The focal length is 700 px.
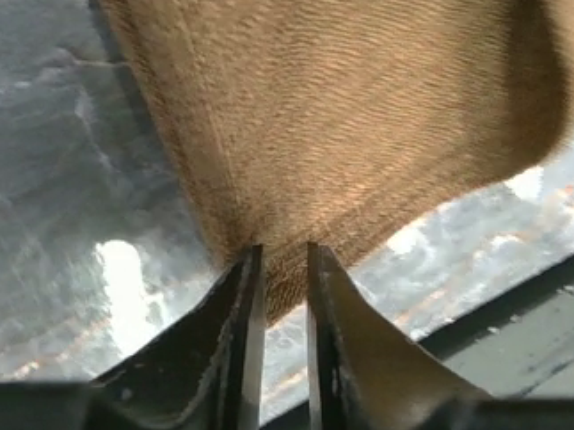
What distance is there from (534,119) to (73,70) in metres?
0.121

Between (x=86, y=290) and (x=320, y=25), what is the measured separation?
0.224 feet

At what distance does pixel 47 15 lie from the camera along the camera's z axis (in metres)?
0.101

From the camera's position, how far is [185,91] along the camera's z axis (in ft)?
0.389

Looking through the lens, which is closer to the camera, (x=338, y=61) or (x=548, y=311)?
(x=338, y=61)

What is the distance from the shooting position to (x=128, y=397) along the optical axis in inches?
2.95

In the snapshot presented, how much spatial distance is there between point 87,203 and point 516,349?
21.6cm

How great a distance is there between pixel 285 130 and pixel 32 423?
107mm

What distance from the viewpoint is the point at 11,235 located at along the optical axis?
0.394 feet

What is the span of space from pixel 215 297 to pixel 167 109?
0.109ft

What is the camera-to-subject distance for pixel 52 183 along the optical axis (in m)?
0.119

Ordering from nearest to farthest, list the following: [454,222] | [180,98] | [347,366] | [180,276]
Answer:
[347,366] → [180,98] → [180,276] → [454,222]

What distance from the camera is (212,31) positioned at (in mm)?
114

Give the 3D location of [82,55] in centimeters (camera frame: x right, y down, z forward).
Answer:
(-3.2, -2.5, 10.8)

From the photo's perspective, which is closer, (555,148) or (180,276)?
(180,276)

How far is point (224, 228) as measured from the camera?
0.143 metres

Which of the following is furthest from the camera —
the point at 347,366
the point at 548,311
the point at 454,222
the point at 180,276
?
the point at 548,311

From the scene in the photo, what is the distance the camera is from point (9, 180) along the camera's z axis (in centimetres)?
11.3

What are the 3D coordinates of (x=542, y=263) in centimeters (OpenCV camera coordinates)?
(9.5, 1.8, 25.8)

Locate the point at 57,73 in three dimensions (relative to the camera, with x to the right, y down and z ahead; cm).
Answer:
(-3.6, -2.2, 10.7)

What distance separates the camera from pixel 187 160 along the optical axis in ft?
0.421

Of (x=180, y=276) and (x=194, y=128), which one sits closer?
(x=194, y=128)
